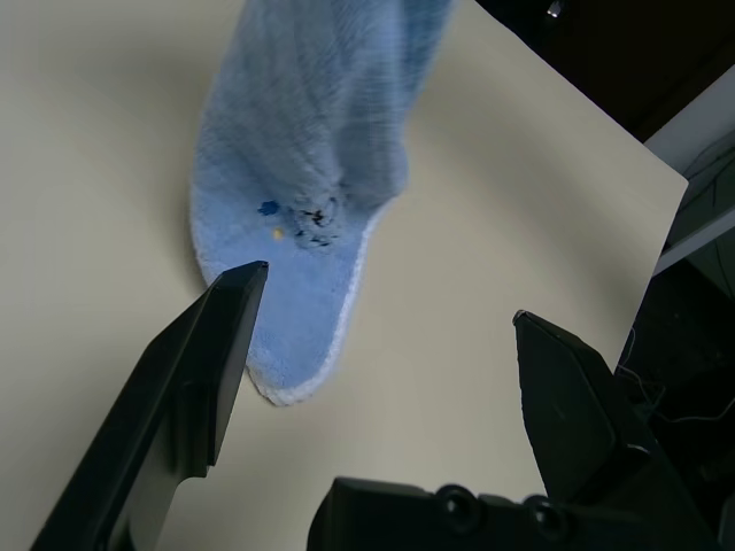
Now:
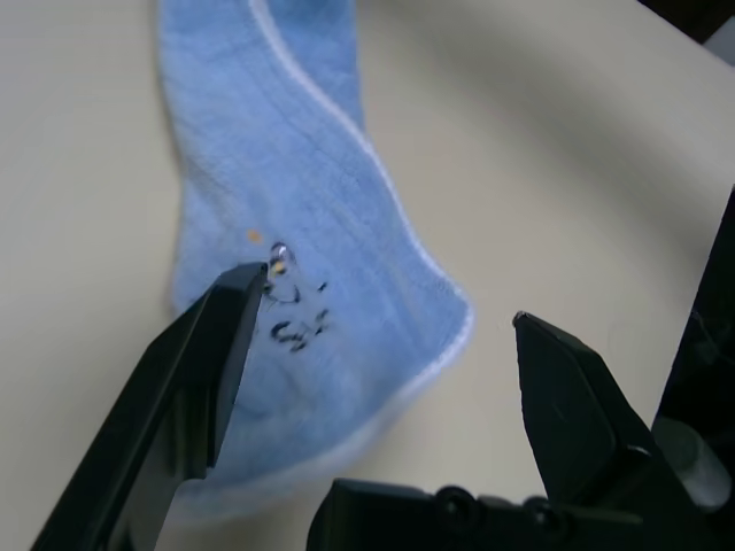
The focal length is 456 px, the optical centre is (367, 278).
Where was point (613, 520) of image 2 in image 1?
on the gripper
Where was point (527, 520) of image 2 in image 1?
on the gripper
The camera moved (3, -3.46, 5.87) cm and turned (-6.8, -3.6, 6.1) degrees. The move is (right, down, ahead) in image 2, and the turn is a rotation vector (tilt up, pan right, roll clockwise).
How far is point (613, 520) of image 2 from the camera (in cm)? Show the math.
Match in image 1: it moves with the camera, so can't triangulate
Depth ~ 6.2 cm
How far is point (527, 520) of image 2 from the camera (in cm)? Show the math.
Match in image 1: it moves with the camera, so can't triangulate
Depth ~ 5.9 cm
